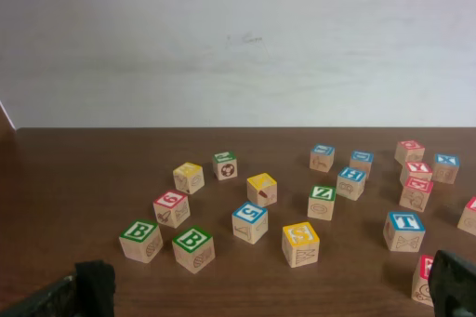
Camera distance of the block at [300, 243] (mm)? 300 mm
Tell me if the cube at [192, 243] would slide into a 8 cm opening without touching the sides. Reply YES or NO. YES
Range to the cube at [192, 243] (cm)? 30.2 cm
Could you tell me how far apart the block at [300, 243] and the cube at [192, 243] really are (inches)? 4.2 in
